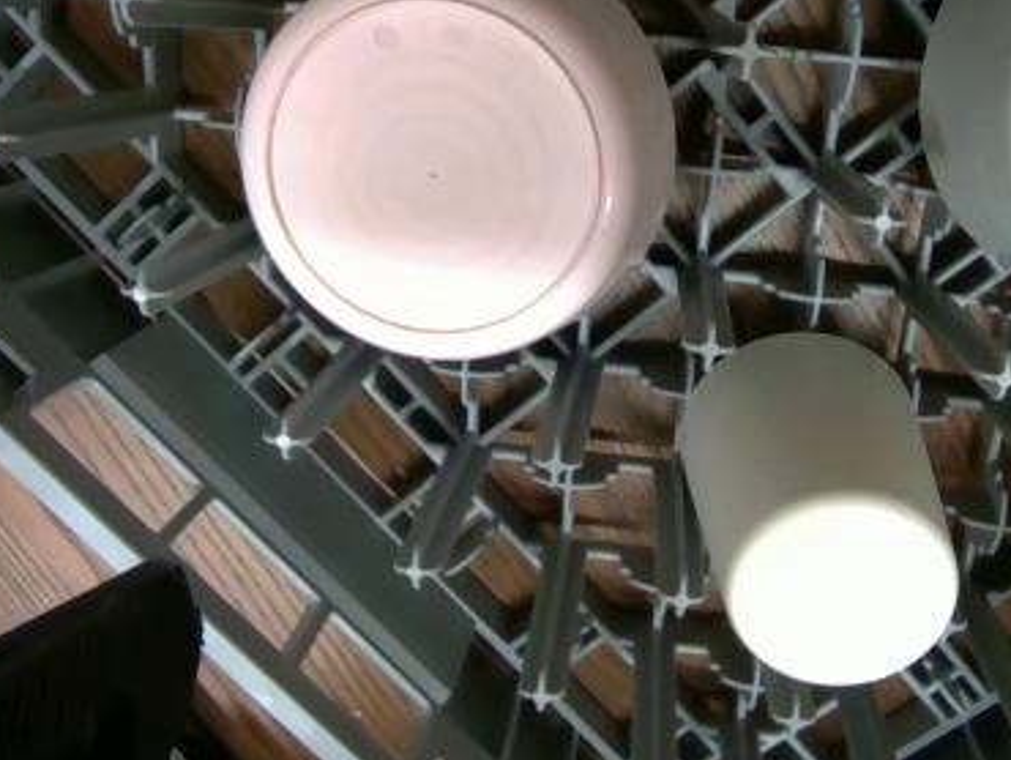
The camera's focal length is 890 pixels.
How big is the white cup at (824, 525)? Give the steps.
Physical span ~ 9.8 cm
Edge pixels: (768, 341), (871, 678)
Span in pixels = sqrt((871 - 768)**2 + (678 - 341)**2) = 352 px
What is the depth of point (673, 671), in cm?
32.5
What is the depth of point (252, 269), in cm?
30.6
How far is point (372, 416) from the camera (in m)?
0.325
